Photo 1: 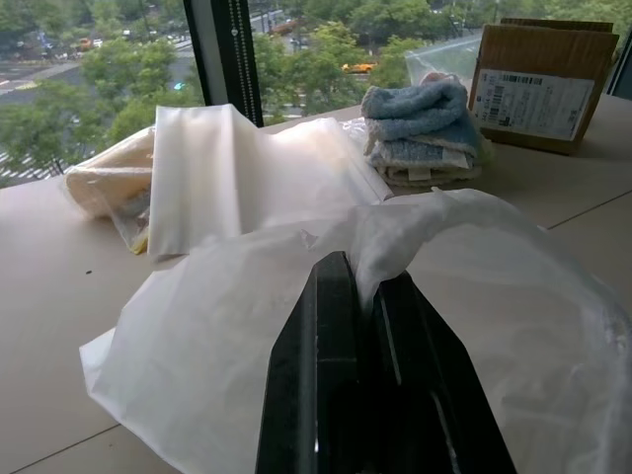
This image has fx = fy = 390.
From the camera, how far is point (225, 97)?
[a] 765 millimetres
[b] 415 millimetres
a
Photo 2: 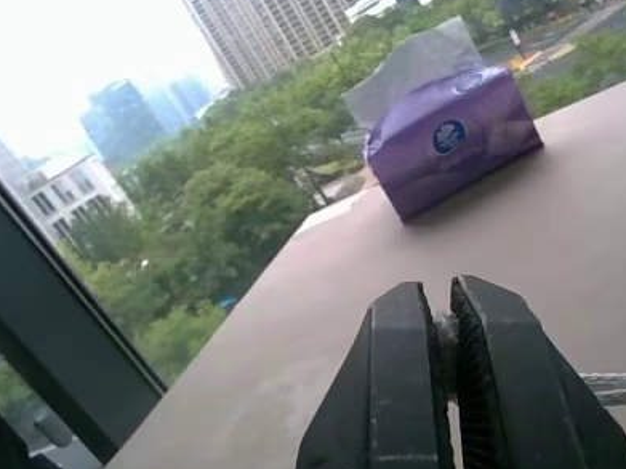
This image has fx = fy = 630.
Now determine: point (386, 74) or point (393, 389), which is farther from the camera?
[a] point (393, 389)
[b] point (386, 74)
b
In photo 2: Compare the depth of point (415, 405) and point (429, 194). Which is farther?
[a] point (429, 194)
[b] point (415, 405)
a
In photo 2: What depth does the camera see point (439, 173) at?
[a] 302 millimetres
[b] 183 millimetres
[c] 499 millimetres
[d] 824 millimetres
c
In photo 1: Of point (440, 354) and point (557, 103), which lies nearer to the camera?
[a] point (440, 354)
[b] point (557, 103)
a
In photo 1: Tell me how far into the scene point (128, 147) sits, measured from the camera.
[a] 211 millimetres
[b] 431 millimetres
b
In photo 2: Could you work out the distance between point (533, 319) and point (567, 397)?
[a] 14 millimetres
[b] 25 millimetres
a
